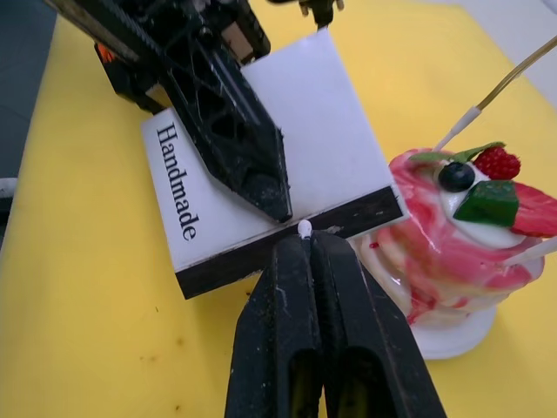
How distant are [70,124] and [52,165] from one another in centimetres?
3.5

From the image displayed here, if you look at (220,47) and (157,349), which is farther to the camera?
(157,349)

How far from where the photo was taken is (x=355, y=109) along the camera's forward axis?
120 millimetres

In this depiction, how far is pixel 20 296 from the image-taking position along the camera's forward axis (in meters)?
0.158

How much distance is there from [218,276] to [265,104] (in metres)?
0.066

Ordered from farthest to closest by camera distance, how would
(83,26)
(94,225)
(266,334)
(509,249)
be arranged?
(94,225)
(509,249)
(83,26)
(266,334)

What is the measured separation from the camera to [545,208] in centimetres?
14.9

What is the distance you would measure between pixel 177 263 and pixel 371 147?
82 millimetres

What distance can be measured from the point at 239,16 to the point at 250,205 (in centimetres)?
8.0

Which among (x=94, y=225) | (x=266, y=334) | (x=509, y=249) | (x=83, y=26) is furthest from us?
(x=94, y=225)

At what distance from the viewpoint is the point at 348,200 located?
0.377 feet

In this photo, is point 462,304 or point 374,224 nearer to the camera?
point 374,224

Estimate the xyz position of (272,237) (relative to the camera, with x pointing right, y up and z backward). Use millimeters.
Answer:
(-1, -11, -119)

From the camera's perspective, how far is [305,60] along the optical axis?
0.128m

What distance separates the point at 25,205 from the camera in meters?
0.184

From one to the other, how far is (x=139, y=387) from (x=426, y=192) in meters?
0.157

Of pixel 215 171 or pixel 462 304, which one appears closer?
pixel 215 171

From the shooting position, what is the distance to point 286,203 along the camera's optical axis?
0.378 ft

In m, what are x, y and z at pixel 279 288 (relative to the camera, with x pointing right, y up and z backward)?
(0.001, -0.017, -0.068)

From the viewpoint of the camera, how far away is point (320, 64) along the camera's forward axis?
0.416ft

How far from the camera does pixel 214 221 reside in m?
0.125

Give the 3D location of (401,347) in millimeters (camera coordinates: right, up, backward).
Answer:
(23, -26, -62)

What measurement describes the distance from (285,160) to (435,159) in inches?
3.46
